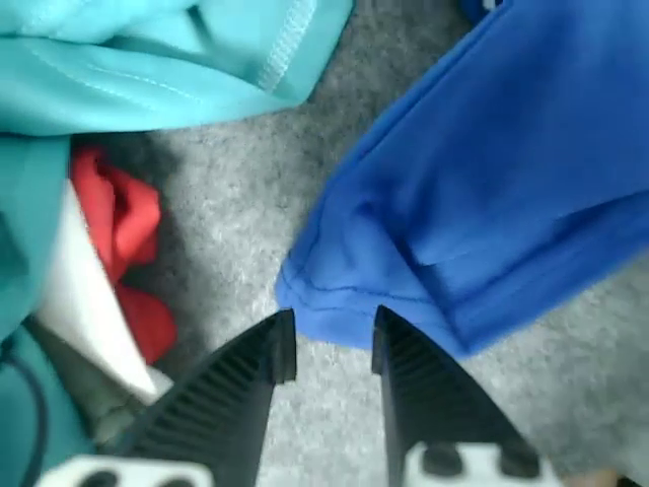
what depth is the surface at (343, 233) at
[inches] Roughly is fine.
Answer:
5 inches
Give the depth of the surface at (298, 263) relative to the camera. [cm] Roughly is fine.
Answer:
15 centimeters
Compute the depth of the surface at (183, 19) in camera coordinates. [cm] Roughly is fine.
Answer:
12 centimeters
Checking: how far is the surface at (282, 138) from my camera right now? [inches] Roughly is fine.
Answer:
5 inches
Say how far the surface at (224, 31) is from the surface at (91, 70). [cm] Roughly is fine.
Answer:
3 centimeters
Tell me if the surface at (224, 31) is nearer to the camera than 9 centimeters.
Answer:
Nope
